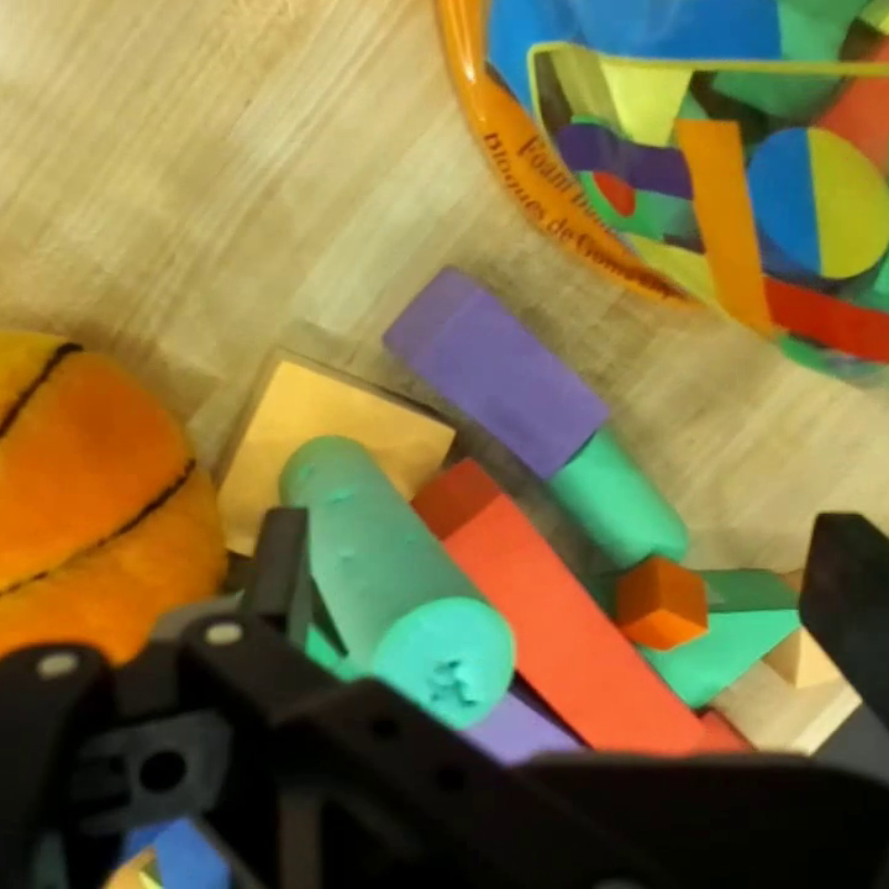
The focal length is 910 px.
which farther the red block or the green cylinder	The red block.
the green cylinder width across	36 millimeters.
